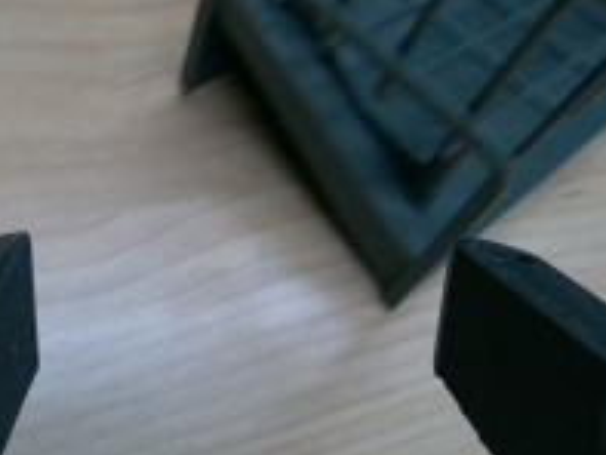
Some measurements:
Guess how far the point at (484, 333) is from the lens.
Options: 0.093 m | 0.139 m | 0.041 m | 0.062 m
-> 0.093 m
What's the camera depth reading for the point at (213, 7)?
Options: 0.100 m | 0.200 m
-> 0.200 m
If you stretched a string from the point at (155, 265) straight to the point at (213, 7), how long would it be?
Options: 0.224 m | 0.135 m | 0.081 m
-> 0.081 m
Who's closer to the camera, the point at (250, 441) or the point at (263, 198)?
Options: the point at (250, 441) | the point at (263, 198)
-> the point at (250, 441)
Please compute the straight-line distance between the point at (7, 182) and the point at (250, 441).
Options: 0.663 m | 0.093 m | 0.179 m | 0.344 m
-> 0.093 m
I want to know how far the point at (7, 182) is from the camera.
Options: 0.078 m | 0.171 m | 0.374 m
-> 0.171 m
